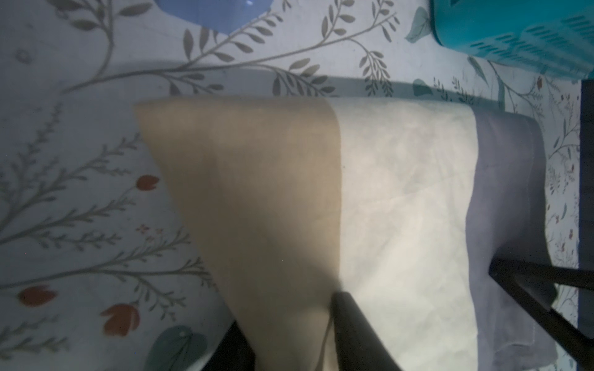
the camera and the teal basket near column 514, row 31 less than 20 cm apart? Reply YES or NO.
YES
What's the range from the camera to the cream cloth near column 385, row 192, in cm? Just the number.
9.9
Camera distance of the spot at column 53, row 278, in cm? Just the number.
6.7
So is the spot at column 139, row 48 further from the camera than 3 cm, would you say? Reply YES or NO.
YES
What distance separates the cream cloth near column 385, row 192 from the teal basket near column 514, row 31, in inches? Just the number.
4.8
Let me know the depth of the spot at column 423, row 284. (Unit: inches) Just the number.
4.3
